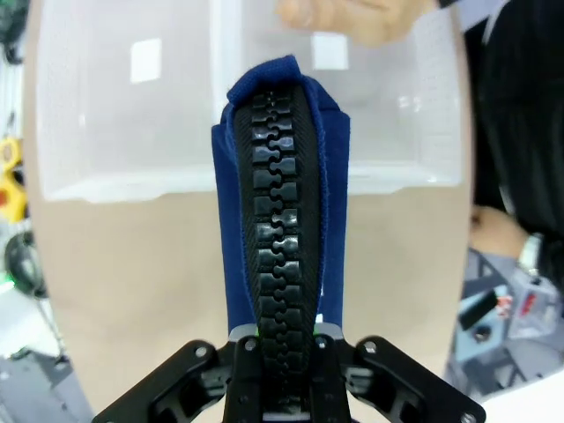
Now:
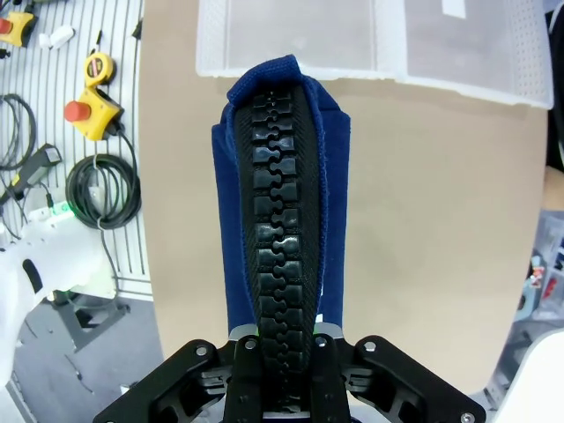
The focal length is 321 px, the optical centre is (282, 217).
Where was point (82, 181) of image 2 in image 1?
[15, 257]
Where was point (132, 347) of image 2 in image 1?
hidden
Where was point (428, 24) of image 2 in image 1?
hidden
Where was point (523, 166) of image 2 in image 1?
[432, 244]
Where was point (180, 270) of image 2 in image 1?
[88, 351]
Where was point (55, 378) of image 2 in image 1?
[43, 407]
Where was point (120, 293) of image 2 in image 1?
[63, 352]
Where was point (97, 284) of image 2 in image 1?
[43, 344]
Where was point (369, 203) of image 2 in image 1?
hidden
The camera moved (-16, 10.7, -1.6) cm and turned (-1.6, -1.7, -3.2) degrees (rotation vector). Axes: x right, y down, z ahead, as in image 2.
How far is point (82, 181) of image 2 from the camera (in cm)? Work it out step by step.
In image 1: (15, 257)
Lens distortion: too large to triangulate
Depth by eye ~ 54.0 cm
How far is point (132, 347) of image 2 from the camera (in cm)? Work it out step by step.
In image 1: hidden, so can't triangulate
Depth by eye ~ 155.9 cm
